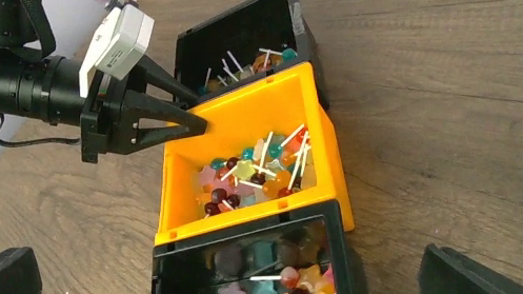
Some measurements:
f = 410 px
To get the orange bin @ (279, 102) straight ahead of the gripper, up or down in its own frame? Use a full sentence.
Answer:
In the end effector's frame, the vertical direction toward the orange bin @ (279, 102) is down.
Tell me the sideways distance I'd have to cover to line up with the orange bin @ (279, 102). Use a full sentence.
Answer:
Centering the tool tip on the orange bin @ (279, 102) calls for a sideways translation of 4.4 centimetres to the right.
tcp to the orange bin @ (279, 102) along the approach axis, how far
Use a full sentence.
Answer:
The orange bin @ (279, 102) lies ahead of the gripper tips, along the gripper axis, by 25.2 centimetres.
